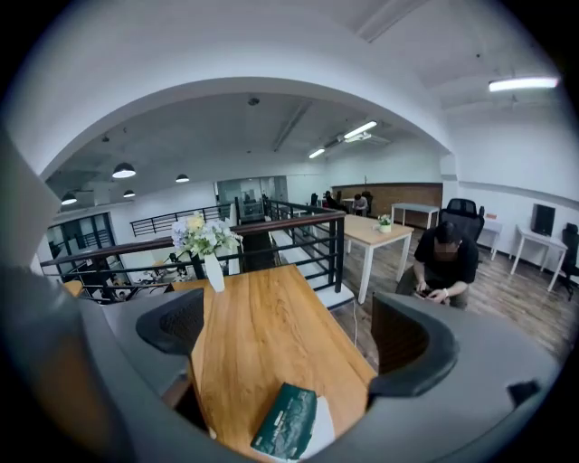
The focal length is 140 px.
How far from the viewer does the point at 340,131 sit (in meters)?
4.178

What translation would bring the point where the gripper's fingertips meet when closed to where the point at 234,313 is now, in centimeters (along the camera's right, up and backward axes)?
(-21.7, -31.2, -40.0)

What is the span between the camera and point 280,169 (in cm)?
583.2

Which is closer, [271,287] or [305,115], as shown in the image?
[271,287]

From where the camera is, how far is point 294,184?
20.128 feet

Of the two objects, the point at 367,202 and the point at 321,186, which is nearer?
the point at 367,202

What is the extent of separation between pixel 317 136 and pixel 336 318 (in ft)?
18.566

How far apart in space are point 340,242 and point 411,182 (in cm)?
397.0

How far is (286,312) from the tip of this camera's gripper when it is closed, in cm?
49.8

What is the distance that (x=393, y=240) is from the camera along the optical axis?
1.216 metres

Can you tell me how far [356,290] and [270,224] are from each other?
1398 mm

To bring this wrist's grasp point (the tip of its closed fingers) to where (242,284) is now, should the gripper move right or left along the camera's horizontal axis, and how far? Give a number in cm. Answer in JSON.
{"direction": "left", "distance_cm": 24.5}

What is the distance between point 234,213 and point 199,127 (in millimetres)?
3701

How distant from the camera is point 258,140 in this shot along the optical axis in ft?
15.850

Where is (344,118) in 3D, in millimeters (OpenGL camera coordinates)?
(1694, 3271, -3246)

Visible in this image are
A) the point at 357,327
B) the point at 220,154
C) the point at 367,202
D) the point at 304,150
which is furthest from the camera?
the point at 304,150

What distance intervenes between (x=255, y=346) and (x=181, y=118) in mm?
4613

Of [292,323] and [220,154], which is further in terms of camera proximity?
[220,154]

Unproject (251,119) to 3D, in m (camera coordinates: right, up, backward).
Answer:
(-1.037, 3.181, -3.343)

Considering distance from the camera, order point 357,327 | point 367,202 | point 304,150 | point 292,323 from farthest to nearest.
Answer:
1. point 304,150
2. point 367,202
3. point 357,327
4. point 292,323

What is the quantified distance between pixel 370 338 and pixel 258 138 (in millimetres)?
6106

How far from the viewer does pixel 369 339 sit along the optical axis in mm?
883

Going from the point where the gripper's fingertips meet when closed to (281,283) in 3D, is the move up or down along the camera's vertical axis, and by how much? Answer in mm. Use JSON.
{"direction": "down", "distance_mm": 246}

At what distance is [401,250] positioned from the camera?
2367mm

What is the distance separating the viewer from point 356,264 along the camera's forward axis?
7.023 ft

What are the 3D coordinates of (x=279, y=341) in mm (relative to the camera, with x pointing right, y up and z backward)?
(-27, -382, -382)

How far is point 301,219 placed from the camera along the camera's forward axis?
3.686 ft
